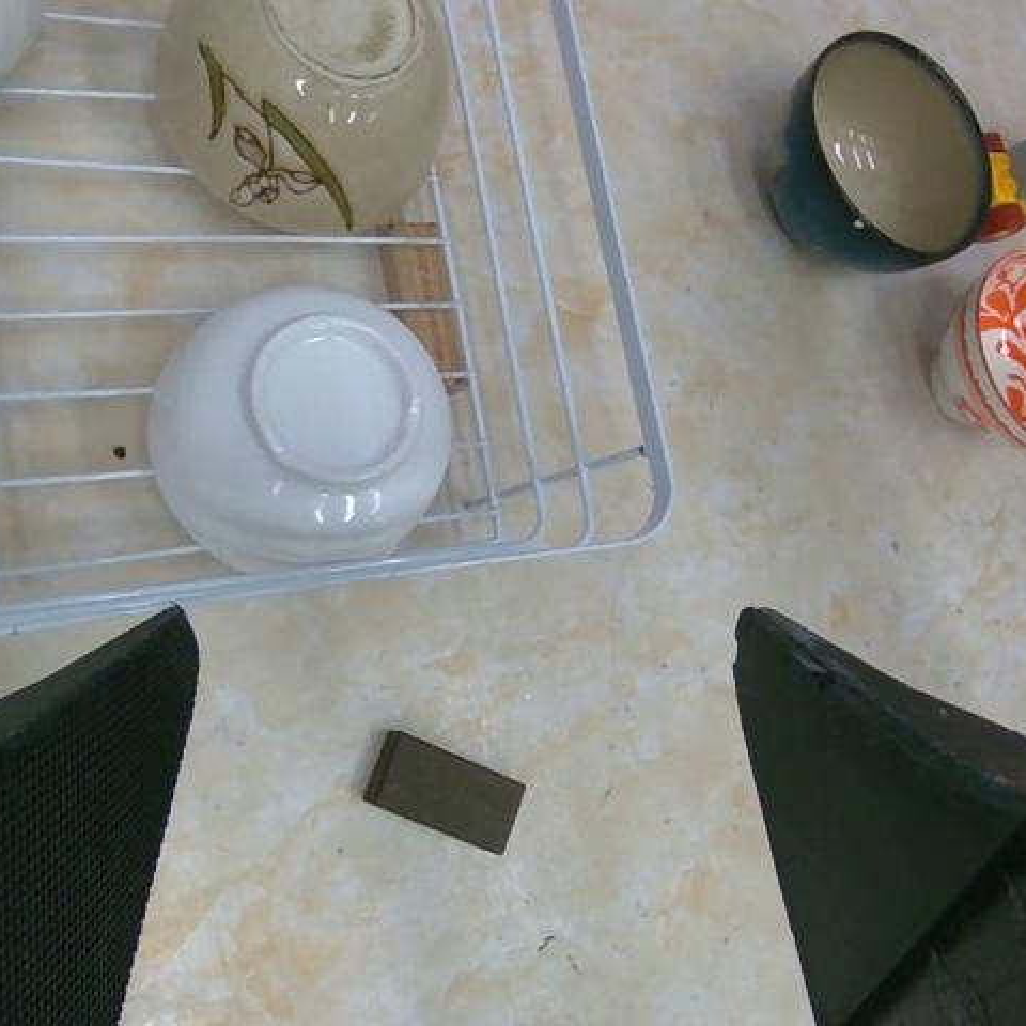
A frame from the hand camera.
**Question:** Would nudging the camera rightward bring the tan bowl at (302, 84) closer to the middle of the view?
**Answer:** no

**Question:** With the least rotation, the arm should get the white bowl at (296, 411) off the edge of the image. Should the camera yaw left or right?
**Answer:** right

